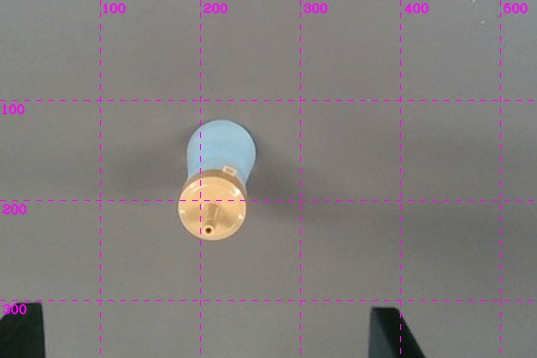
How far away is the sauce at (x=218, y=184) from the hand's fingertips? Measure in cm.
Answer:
26.2 centimetres.
